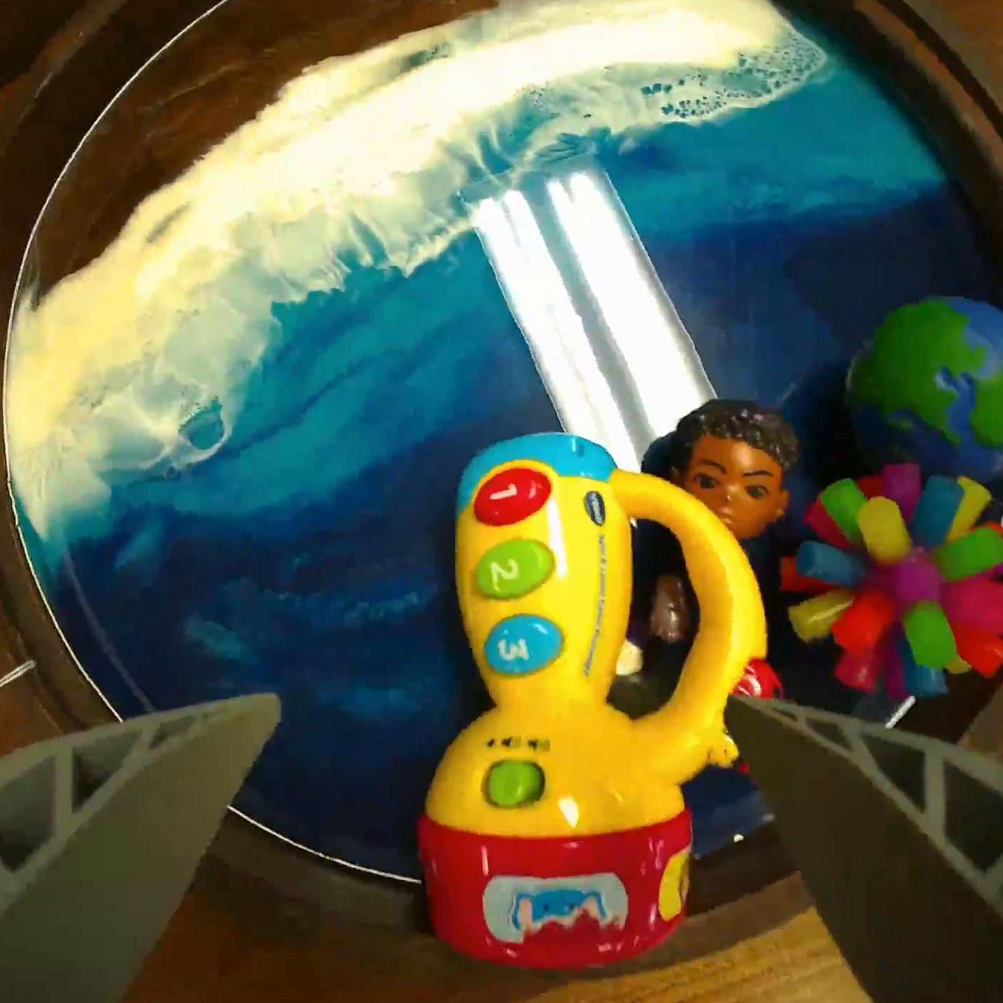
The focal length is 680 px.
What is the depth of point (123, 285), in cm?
24.9
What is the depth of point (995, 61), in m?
0.28
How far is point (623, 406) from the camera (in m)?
0.25
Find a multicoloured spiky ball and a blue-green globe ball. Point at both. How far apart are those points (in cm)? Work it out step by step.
Multicoloured spiky ball: pixel (899, 569), depth ≈ 18.8 cm
Blue-green globe ball: pixel (949, 379), depth ≈ 19.0 cm
Difference in the image plane ≈ 5.9 cm
Depth difference = 19.0 - 18.8 = 0.2 cm
Total distance = sqrt(difference in the image plane^2 + depth difference^2) = sqrt(5.9^2 + 0.2^2) = 5.9 cm
